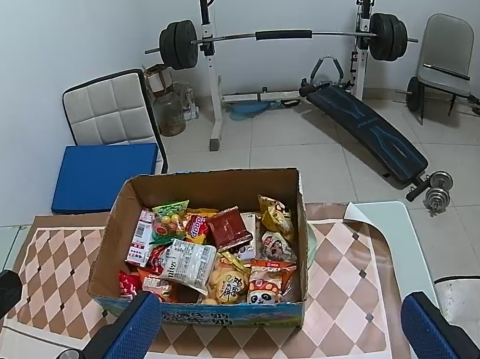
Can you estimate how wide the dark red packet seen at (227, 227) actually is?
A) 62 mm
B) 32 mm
A
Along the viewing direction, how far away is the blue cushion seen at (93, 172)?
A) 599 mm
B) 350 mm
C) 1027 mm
C
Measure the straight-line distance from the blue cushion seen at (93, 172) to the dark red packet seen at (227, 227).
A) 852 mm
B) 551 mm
A
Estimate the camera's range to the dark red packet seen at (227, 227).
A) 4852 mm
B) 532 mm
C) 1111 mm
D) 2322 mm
B
